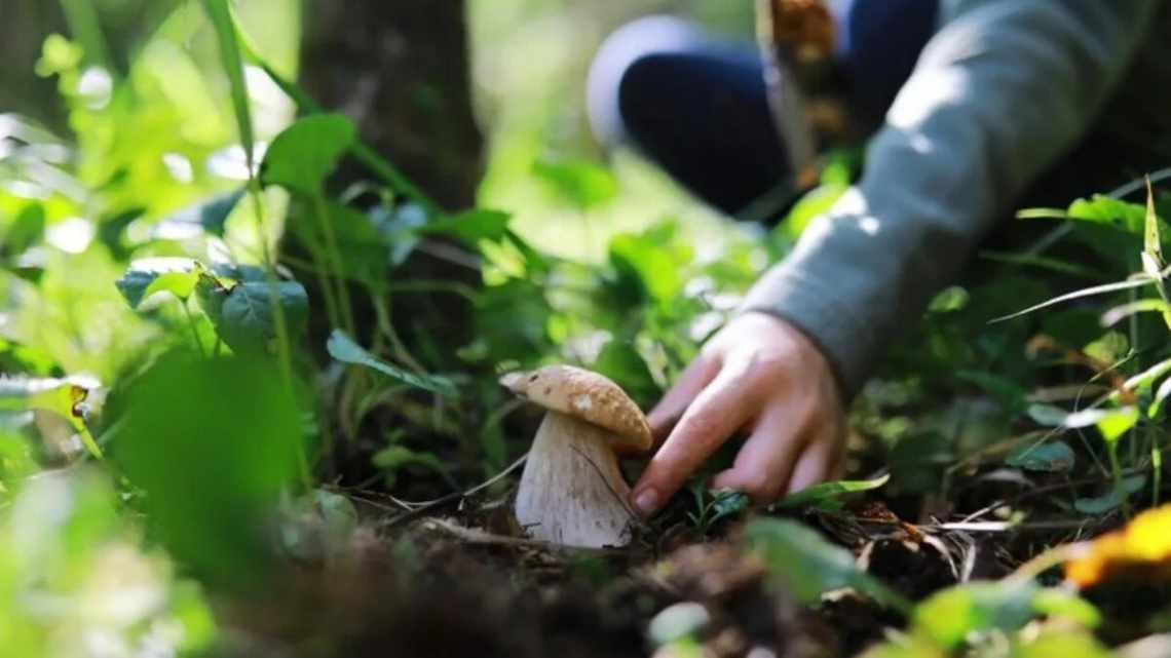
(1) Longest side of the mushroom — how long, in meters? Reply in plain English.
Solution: Approximately 0.089 m.
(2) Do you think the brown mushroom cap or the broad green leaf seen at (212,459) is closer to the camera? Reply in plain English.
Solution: I'd say the broad green leaf.
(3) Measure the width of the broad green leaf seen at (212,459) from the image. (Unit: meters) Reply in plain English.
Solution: Approximately 0.066 m.
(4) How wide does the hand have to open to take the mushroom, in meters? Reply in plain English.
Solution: I'd estimate 0.060 m.
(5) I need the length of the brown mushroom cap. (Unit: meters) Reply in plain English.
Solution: Around 0.074 m long.
